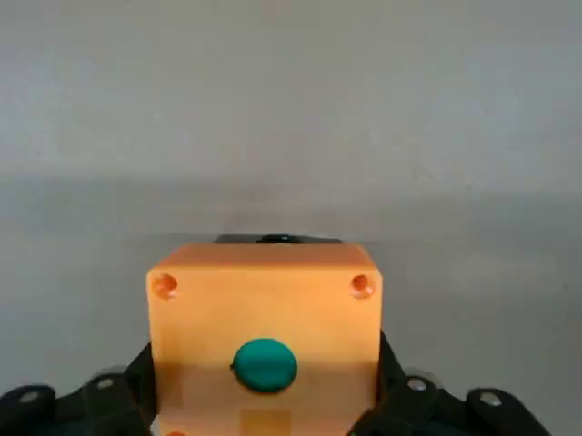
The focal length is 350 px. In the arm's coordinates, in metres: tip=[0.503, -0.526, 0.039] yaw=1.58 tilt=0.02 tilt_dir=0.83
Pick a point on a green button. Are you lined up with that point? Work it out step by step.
Green button: pixel (265, 366)
Going straight down, the gripper lands at: (273, 337)
Gap right in the picture ≈ -0.001 m
Gap up in the picture ≈ 0.007 m, ignoring height (the point only appears below the landing spot because of the viewpoint)
Picture right, in the arm's axes = (cos(yaw), sin(yaw)) = (cos(1.58), sin(1.58)) = (-0.009, 1.000)
Picture up, in the arm's axes = (-sin(yaw), cos(yaw)) = (-1.000, -0.009)
Move = gap right × picture right + gap up × picture up = -0.001 × (-0.009, 1.000) + 0.007 × (-1.000, -0.009) = (-0.007, -0.001) m
New position = tip + move = (0.503, -0.526) + (-0.007, -0.001) = (0.496, -0.527) m
Distance to move = √((-0.007)² + (-0.001)²) = 0.007 m
Lined up (within 0.02 m)? 0.007 < 0.02, so yes
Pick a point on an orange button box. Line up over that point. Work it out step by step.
Orange button box: pixel (265, 318)
Going straight down, the gripper lands at: (273, 337)
Gap right in the picture ≈ -0.001 m
Gap up in the picture ≈ 0.024 m
Picture right, in the arm's axes = (cos(yaw), sin(yaw)) = (cos(1.58), sin(1.58)) = (-0.009, 1.000)
Picture up, in the arm's axes = (-sin(yaw), cos(yaw)) = (-1.000, -0.009)
Move = gap right × picture right + gap up × picture up = -0.001 × (-0.009, 1.000) + 0.024 × (-1.000, -0.009) = (-0.024, -0.001) m
New position = tip + move = (0.503, -0.526) + (-0.024, -0.001) = (0.479, -0.527) m
Distance to move = √((-0.024)² + (-0.001)²) = 0.024 m
Lined up to begin with (within 0.02 m)? 0.024 ≥ 0.02, so no
